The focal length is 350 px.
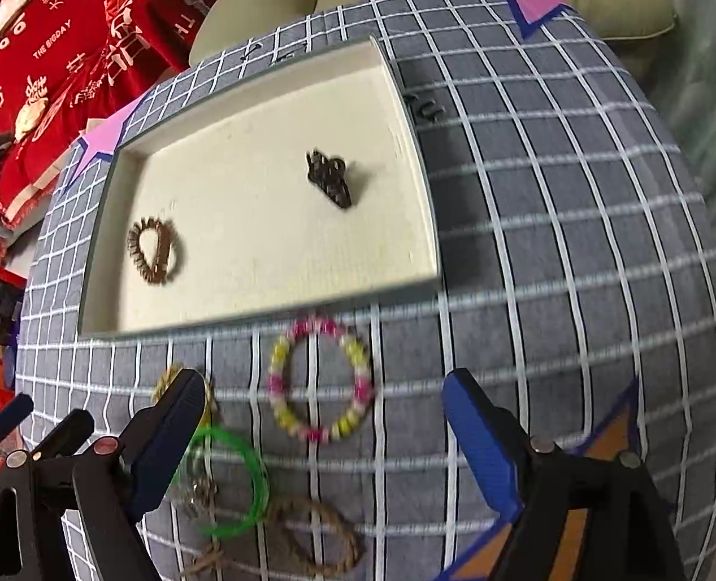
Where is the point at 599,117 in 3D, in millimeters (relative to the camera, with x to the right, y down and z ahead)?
(187, -127, 191)

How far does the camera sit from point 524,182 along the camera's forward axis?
0.196 metres

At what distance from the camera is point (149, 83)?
648mm

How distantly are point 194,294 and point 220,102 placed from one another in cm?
17.8

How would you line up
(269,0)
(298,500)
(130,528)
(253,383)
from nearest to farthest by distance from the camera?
(130,528)
(298,500)
(253,383)
(269,0)

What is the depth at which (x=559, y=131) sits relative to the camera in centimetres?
19.9

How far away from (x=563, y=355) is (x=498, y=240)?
76 millimetres

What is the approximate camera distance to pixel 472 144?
0.695ft

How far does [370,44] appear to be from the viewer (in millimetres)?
229

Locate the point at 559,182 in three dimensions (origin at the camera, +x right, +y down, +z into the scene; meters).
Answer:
(0.132, -0.068, 0.190)

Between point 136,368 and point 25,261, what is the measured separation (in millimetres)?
2069

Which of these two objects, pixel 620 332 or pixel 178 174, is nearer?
pixel 620 332

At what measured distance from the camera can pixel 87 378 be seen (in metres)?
0.252

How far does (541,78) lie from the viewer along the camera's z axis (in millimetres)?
213

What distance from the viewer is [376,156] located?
226mm

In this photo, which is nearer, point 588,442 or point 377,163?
point 588,442

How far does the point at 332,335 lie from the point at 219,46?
0.572m
